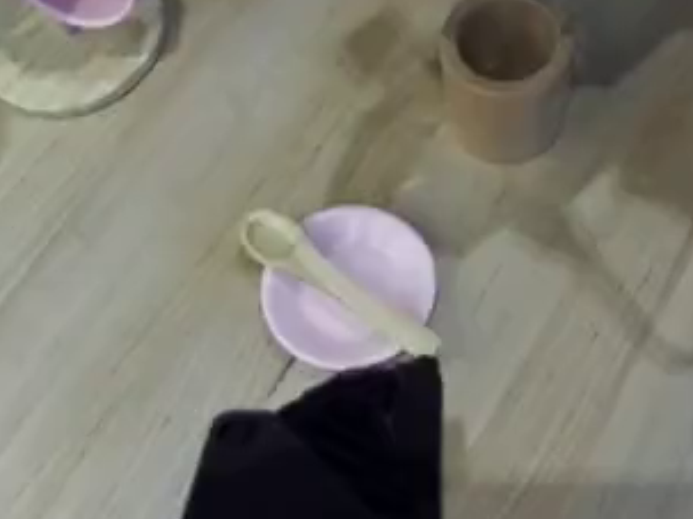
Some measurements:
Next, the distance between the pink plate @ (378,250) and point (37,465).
Approx. 17.8 centimetres
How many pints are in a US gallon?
There are 8 US pints in a US gallon.
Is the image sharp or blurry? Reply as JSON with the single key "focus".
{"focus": "blurry"}
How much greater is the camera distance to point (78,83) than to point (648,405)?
Approx. 10.4 centimetres
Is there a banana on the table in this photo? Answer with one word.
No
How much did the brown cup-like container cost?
I can't tell the container's price from a photo.
